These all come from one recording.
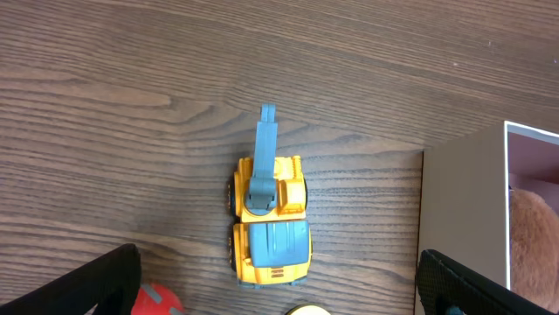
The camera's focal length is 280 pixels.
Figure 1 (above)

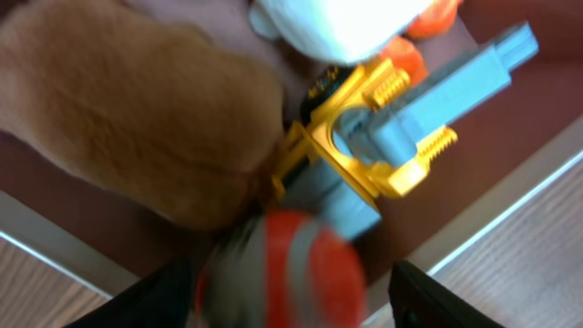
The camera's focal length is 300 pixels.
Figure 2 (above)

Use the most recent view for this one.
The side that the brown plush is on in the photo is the left.
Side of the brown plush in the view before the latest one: right.
